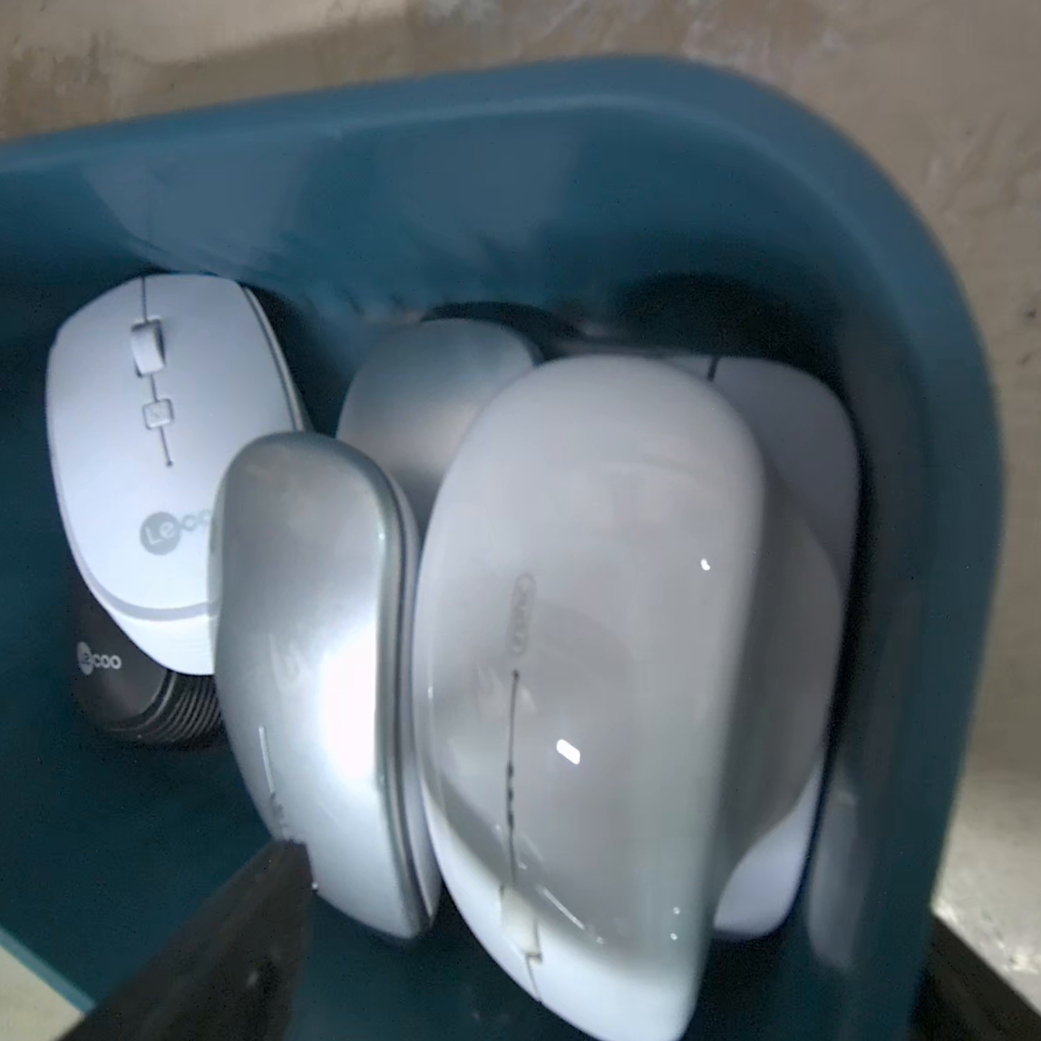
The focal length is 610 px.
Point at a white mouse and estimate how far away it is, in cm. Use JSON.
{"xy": [170, 384], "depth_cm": 15.7}
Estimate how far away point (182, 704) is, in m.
0.18
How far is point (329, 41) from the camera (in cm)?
16.9
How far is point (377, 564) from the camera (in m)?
0.10
